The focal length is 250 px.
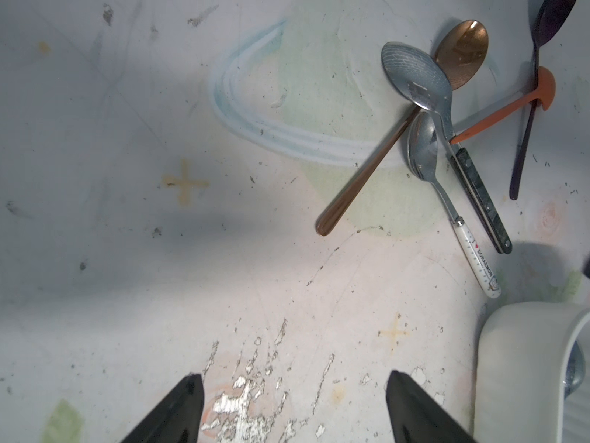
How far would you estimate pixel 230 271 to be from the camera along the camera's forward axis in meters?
0.15

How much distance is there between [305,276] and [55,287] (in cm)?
13.3

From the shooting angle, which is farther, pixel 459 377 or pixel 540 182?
pixel 540 182

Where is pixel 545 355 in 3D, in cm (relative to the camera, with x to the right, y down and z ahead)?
(18.5, 9.2, 17.7)

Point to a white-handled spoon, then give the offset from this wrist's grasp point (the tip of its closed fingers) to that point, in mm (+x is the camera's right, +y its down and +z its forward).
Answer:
[475, 257], offset (160, -24, 124)

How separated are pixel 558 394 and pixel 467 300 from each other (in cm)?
7.8

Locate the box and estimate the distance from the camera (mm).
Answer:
[516,364], 194 mm

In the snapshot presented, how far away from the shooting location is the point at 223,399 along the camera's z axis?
0.490 feet

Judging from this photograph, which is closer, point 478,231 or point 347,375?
point 347,375

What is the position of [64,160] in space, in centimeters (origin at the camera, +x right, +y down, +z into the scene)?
(-11.3, -2.8, 12.3)

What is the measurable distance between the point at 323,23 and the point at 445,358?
0.27 meters

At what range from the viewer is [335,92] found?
17.7 cm

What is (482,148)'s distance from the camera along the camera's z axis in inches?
9.22

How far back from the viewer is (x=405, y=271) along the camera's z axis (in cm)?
20.0

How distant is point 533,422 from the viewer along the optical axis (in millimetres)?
178

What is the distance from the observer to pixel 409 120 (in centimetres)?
19.5

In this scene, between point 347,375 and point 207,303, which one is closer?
point 207,303

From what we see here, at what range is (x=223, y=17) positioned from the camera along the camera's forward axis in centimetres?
15.0

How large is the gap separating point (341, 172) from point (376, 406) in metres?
0.17
